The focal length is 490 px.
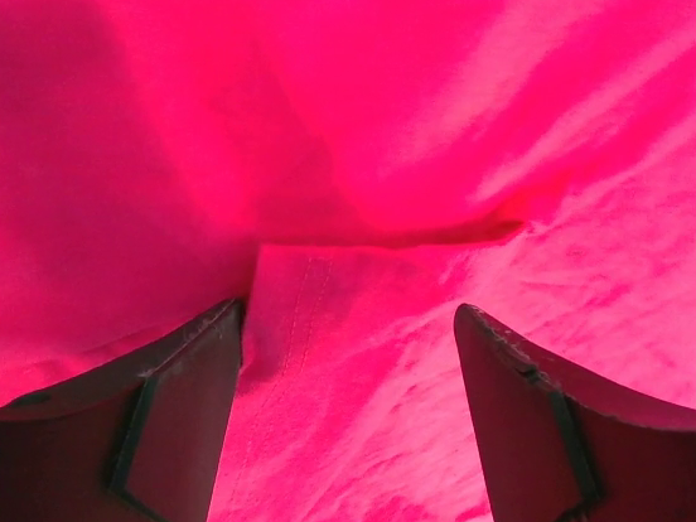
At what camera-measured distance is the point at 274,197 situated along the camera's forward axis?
5.64 inches

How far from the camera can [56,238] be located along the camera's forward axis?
127mm

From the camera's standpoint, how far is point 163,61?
0.395ft

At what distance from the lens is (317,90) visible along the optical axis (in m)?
0.14

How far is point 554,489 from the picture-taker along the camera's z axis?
0.08 metres

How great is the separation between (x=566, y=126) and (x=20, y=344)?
184mm

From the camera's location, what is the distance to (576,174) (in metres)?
0.18

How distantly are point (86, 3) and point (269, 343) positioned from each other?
0.336 feet

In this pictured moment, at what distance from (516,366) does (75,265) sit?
11.4cm

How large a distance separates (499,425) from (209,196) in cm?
9.4

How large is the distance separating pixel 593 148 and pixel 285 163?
0.12m

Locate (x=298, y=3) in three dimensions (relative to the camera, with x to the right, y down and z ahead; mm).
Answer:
(-13, -67, 126)

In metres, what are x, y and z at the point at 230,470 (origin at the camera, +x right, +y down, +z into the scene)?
(-0.041, 0.073, 0.173)

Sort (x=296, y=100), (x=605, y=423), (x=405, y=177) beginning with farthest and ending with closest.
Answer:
(x=405, y=177)
(x=296, y=100)
(x=605, y=423)

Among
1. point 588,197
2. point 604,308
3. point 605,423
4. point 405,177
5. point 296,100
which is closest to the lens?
point 605,423

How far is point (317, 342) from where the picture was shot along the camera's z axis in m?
0.16

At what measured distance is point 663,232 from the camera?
0.21 m

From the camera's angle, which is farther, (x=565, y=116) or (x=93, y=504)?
(x=565, y=116)

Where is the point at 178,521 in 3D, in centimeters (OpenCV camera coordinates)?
(-3.4, 5.2, 9.9)

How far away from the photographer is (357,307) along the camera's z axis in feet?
0.53

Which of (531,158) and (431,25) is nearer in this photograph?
(431,25)

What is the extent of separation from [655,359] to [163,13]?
0.27m

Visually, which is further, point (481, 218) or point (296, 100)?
point (481, 218)
